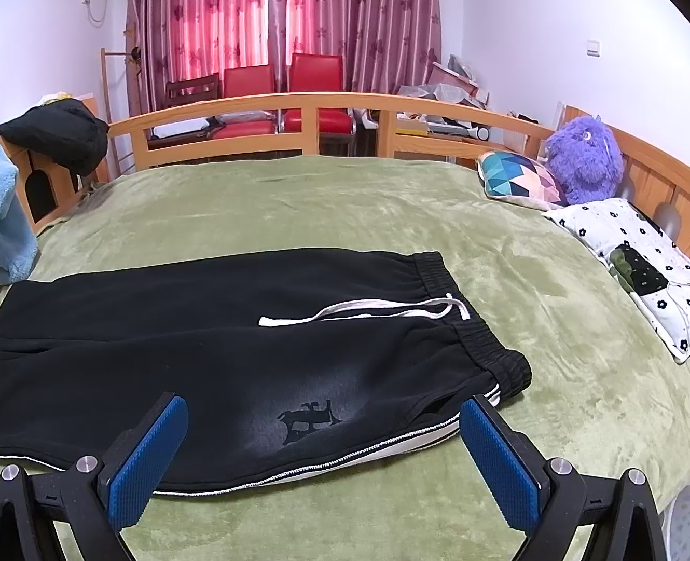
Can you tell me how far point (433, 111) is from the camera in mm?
1008

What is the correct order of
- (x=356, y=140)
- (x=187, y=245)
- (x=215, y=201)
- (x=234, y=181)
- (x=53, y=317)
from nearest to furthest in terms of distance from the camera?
(x=53, y=317) < (x=187, y=245) < (x=215, y=201) < (x=234, y=181) < (x=356, y=140)

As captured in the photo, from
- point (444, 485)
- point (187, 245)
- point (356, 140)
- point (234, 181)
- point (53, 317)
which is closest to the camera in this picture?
point (444, 485)

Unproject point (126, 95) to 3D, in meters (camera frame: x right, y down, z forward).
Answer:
(-1.723, -1.560, 1.833)

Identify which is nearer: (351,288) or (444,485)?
(444,485)

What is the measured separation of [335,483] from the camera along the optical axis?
0.859 feet

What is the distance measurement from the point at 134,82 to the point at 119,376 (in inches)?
104.33

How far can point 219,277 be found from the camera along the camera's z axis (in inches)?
20.02

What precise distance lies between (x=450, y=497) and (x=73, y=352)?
0.49m

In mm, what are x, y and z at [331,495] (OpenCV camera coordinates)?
(-10, 200, 251)

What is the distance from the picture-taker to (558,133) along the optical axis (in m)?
0.98

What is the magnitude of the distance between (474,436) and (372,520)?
214 millimetres

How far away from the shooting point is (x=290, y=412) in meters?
0.31

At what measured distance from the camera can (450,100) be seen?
1705 mm

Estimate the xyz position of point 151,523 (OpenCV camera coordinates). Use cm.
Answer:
(-18.2, 22.8, 19.6)

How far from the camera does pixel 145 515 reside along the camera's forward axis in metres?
0.20

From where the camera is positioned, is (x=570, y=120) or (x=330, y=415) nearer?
(x=330, y=415)

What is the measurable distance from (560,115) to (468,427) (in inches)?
64.82

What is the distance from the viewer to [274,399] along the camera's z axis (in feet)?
1.05

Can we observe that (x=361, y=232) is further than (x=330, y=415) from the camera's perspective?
Yes

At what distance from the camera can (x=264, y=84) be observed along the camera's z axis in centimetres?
186.0

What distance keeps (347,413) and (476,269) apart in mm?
400

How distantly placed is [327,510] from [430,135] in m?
1.91
